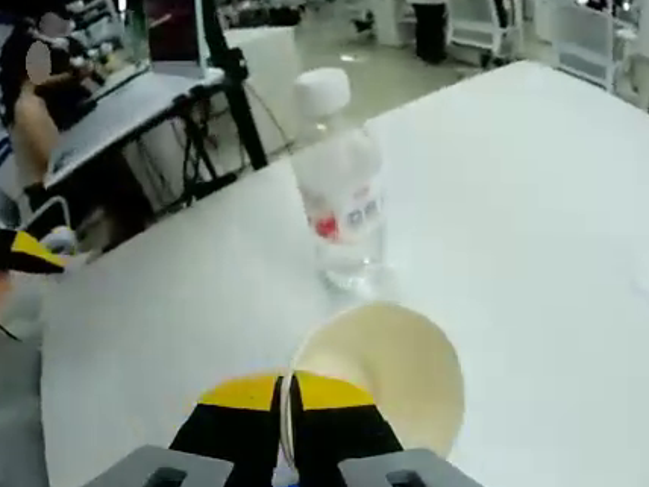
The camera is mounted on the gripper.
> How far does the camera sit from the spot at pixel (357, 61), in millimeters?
2946 millimeters
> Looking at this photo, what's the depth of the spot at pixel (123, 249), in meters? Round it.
0.37 meters
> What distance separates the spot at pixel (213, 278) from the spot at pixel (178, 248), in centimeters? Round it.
8 centimeters
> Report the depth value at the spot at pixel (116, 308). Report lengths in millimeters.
299 millimeters
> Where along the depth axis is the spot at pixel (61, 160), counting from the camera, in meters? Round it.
0.30 meters
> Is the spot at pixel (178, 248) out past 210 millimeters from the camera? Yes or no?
Yes
